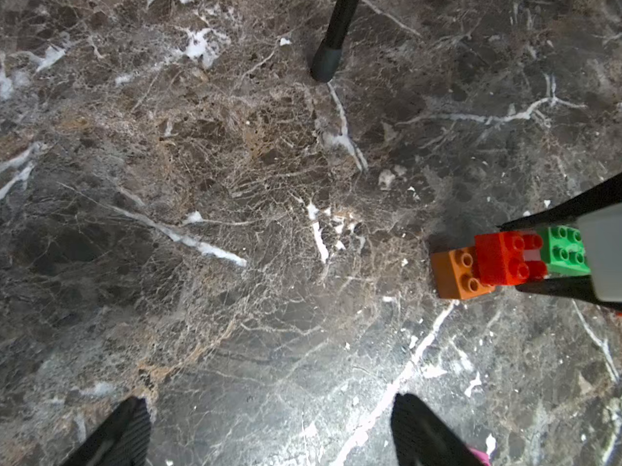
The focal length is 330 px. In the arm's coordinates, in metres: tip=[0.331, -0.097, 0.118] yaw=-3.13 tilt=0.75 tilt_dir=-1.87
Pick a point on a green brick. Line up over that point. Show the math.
Green brick: at (564, 254)
Where the gripper would land: (217, 359)
Gap right in the picture ≈ 0.264 m
Gap up in the picture ≈ 0.063 m
Picture right, in the arm's axes = (cos(yaw), sin(yaw)) = (cos(-3.13), sin(-3.13)) = (-1.000, -0.012)
Picture up, in the arm's axes = (-sin(yaw), cos(yaw)) = (0.012, -1.000)
Move = gap right × picture right + gap up × picture up = 0.264 × (-1.000, -0.012) + 0.063 × (0.012, -1.000) = (-0.263, -0.066) m
Goal = tip + move = (0.331, -0.097) + (-0.263, -0.066) = (0.068, -0.163) m
Length of the move = √((-0.263)² + (-0.066)²) = 0.271 m
Already lined up (within 0.02 m)? 0.271 ≥ 0.02, so no
